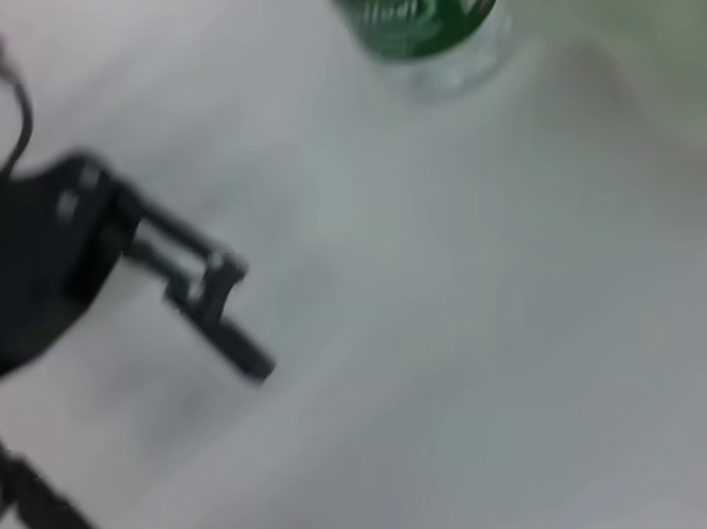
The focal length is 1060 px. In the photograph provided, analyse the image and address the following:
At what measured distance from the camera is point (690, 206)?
34.9cm

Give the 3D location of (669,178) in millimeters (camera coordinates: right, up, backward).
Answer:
(107, 29, -356)

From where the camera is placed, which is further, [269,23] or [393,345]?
[269,23]

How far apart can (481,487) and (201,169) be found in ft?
0.59

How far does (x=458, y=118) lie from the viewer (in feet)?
1.31

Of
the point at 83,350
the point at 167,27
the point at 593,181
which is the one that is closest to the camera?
the point at 593,181

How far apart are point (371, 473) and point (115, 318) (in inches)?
5.06

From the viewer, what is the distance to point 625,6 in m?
0.36

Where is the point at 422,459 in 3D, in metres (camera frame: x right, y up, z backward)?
(0.023, -0.064, -0.348)

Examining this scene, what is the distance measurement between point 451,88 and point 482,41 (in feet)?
0.08

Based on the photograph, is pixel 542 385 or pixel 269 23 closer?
pixel 542 385

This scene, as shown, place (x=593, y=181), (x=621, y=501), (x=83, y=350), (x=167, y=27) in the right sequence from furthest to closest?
1. (x=167, y=27)
2. (x=83, y=350)
3. (x=593, y=181)
4. (x=621, y=501)

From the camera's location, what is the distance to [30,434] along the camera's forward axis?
41.3cm

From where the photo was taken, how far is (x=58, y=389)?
41.7 centimetres

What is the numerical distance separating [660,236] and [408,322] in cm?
9.0

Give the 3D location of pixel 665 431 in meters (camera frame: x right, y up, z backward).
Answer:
(0.096, -0.051, -0.322)

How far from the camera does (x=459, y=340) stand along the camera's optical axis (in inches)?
14.21

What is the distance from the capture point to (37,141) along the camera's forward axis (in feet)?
1.56

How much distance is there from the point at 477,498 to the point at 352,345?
7.2 cm

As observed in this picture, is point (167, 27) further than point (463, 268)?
Yes

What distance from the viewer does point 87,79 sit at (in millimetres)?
480

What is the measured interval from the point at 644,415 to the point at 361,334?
10.3cm

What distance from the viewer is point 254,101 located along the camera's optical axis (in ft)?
1.44
